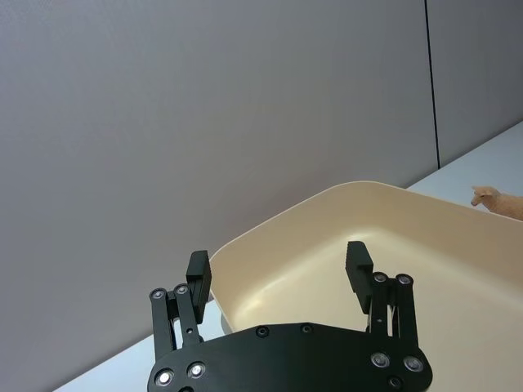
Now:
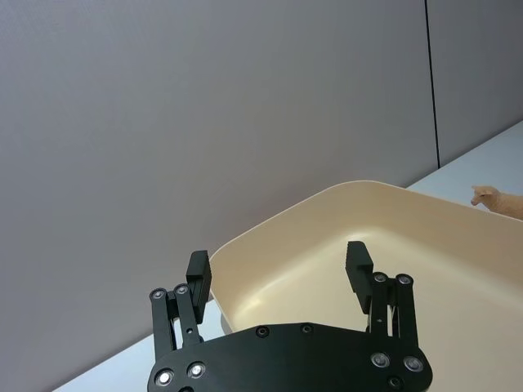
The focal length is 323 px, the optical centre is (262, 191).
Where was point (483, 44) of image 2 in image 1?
[483, 45]
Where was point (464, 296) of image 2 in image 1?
[464, 296]
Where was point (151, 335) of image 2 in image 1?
[151, 335]
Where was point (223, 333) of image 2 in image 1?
[223, 333]
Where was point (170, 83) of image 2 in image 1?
[171, 84]
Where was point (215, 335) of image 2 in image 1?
[215, 335]
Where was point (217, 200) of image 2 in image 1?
[218, 200]
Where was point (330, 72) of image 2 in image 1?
[330, 72]
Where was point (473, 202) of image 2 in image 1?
[473, 203]
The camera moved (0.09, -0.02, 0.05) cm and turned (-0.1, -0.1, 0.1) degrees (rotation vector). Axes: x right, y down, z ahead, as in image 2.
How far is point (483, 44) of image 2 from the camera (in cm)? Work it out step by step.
In image 1: (483, 45)
Lens distortion: small
With the camera's turn undone = (483, 45) rotated by (0.1, 0.1, -0.1) degrees = (484, 44)
Shift in x = 484 - 483 = 1 px, too small to triangulate
Depth by eye: about 53.4 cm
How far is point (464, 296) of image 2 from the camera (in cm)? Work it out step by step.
In image 1: (464, 296)
Lens distortion: small
With the camera's turn undone = (464, 296) rotated by (0.1, 0.1, -0.1) degrees = (465, 295)
Shift in x = 465 - 464 = 1 px, too small to triangulate
Depth by eye: about 31.0 cm
